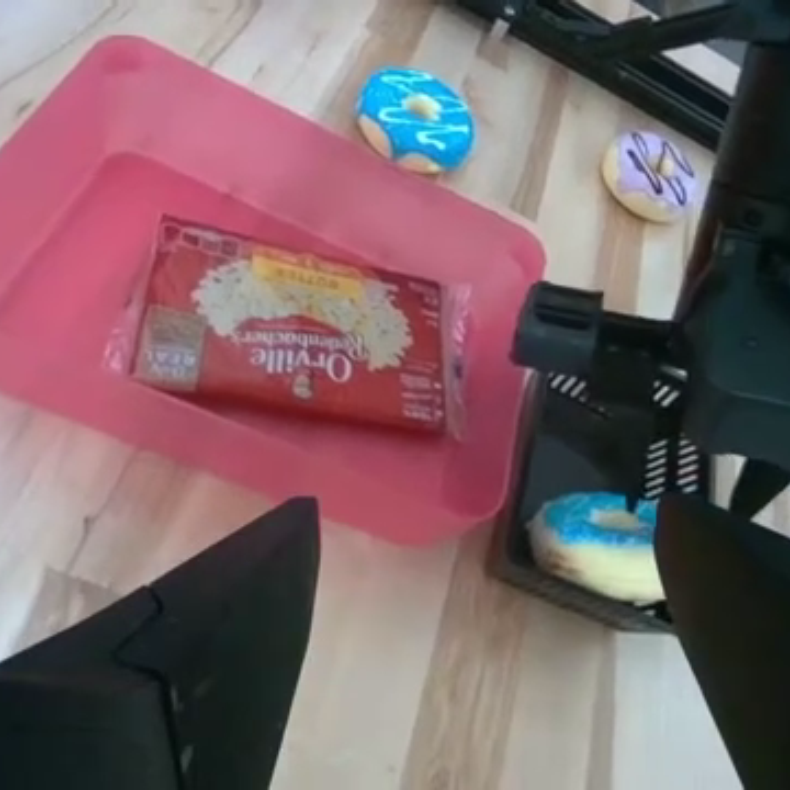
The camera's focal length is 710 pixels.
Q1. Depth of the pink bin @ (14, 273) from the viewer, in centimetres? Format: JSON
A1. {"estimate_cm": 33.8}

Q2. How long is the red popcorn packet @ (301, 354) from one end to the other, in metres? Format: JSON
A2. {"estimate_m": 0.170}

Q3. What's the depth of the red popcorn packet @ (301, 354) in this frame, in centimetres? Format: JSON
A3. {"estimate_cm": 36.5}

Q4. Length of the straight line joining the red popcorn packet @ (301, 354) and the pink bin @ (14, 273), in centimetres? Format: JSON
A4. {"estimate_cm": 14.1}

